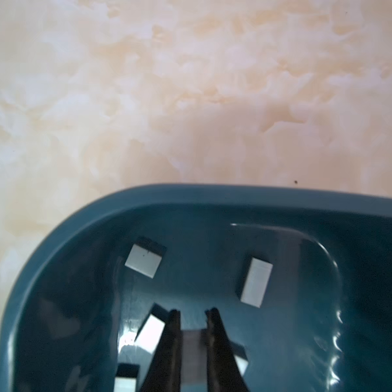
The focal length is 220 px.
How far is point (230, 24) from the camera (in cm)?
13.0
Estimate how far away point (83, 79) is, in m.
0.128
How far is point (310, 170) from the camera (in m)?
0.133
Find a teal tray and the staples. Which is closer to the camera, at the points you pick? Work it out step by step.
Teal tray: at (218, 195), depth: about 6.6 cm
Staples: at (143, 260), depth: about 12.6 cm
Comparison: 6.6 < 12.6
Answer: teal tray
